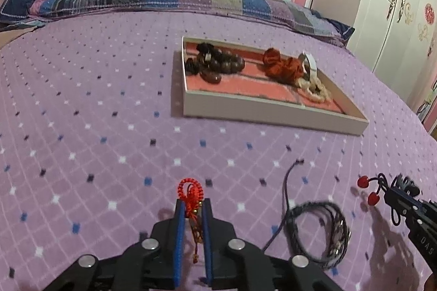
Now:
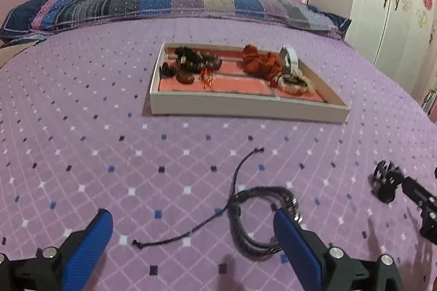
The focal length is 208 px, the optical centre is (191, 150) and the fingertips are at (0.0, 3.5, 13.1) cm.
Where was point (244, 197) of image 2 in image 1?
[297, 213]
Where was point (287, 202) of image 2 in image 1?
[334, 216]
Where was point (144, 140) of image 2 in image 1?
[180, 146]
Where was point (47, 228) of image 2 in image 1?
[72, 259]
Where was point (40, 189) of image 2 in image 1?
[55, 205]
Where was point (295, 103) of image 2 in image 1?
[323, 113]
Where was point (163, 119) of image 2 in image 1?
[197, 122]
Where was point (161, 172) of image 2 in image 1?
[208, 186]
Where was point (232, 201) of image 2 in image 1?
[288, 217]
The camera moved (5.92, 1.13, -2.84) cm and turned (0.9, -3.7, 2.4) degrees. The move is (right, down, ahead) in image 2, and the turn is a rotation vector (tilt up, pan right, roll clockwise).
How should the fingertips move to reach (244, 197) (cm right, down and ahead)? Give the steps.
In image 1: (297, 213)
Lens distortion: too large to triangulate
Depth ≈ 18.3 cm
Right of the camera ≈ 4.8 cm
Down from the camera ≈ 4.3 cm
From the fingertips = (right, down, depth) - fingertips = (4.8, 4.3, 18.3) - (0.0, 3.5, 13.1) = (4.8, 0.8, 5.2) cm
If I closed now, would that point be between the fingertips? no
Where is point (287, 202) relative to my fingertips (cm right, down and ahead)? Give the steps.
In image 1: (334, 216)
Lens distortion: too large to triangulate
Depth ≈ 17.1 cm
Right of the camera ≈ 8.7 cm
Down from the camera ≈ 4.7 cm
From the fingertips = (right, down, depth) - fingertips = (8.7, 4.7, 17.1) - (0.0, 3.5, 13.1) = (8.7, 1.2, 4.0) cm
If I closed now, would that point be between the fingertips? no
